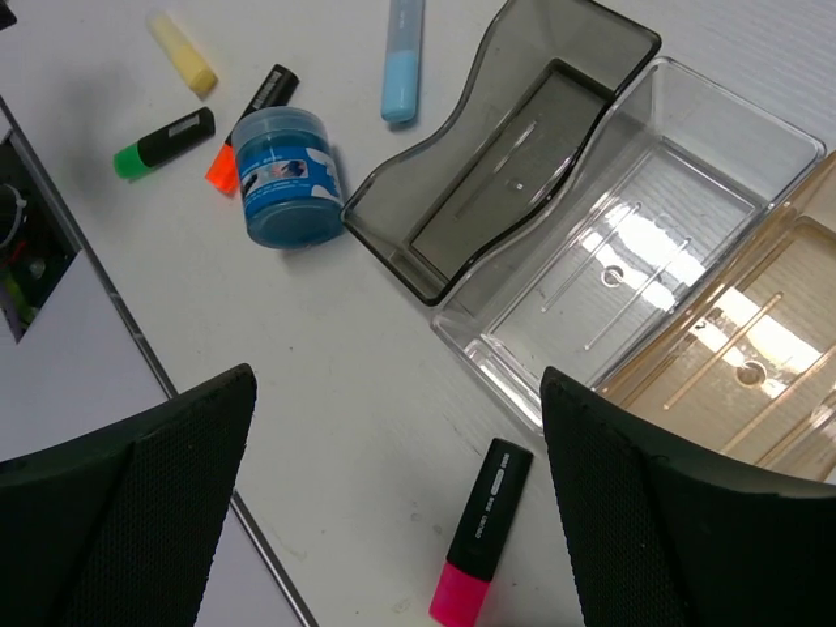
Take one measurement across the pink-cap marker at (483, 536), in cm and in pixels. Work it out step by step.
Physical size ≈ 2.6 cm
Opposite edges: (457, 527), (504, 544)
Size in pixels = sqrt((504 - 457)^2 + (544 - 527)^2) = 50 px
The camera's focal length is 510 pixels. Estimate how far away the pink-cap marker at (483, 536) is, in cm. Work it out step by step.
Distance from the camera = focal length * physical size / size in pixels = 510 * 2.6 / 50 = 26.5 cm
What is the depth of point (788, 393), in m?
0.24
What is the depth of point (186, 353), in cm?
40.5
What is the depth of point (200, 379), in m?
0.40
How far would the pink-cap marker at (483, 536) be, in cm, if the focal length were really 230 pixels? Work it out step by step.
Distance from the camera = focal length * physical size / size in pixels = 230 * 2.6 / 50 = 12.0 cm
